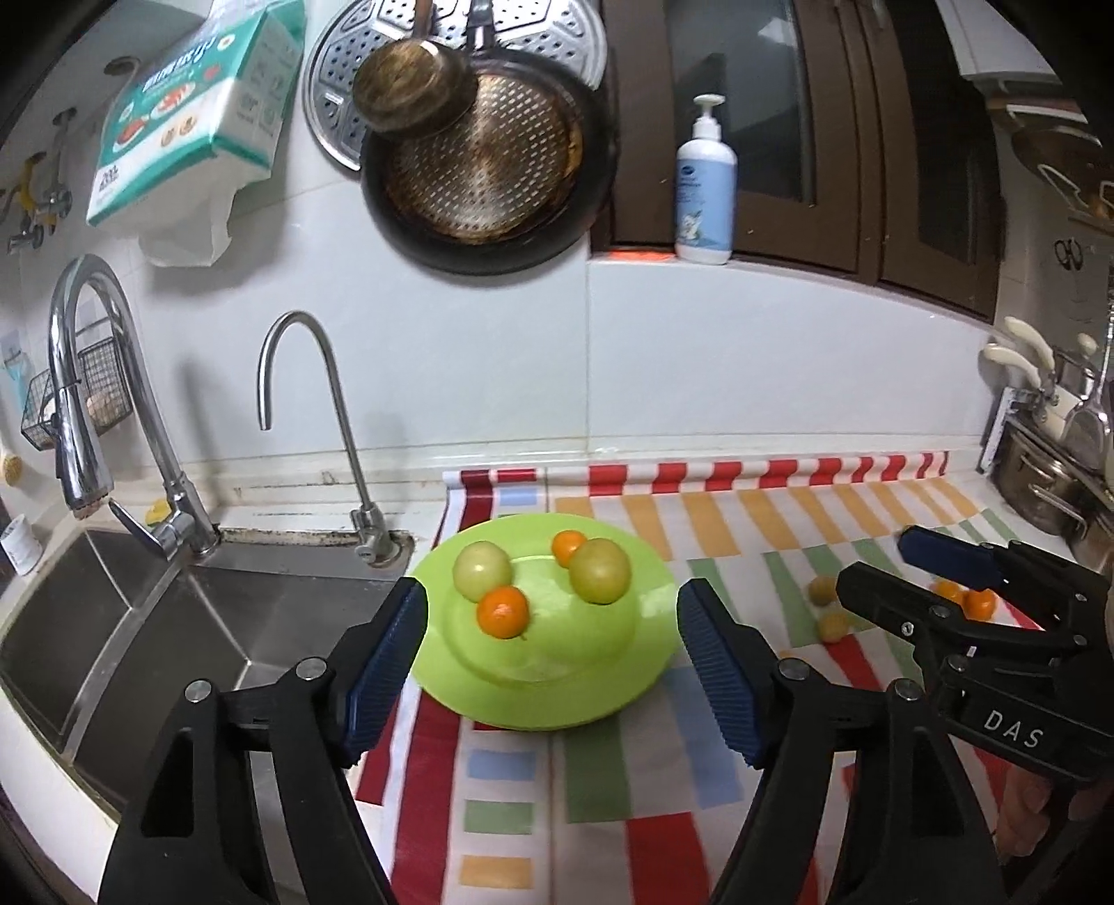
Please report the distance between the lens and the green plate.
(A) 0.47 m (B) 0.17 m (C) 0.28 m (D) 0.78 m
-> (C) 0.28 m
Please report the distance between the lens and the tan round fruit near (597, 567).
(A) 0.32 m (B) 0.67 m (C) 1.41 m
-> (A) 0.32 m
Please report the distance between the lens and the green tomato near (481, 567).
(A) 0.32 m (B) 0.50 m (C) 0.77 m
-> (A) 0.32 m
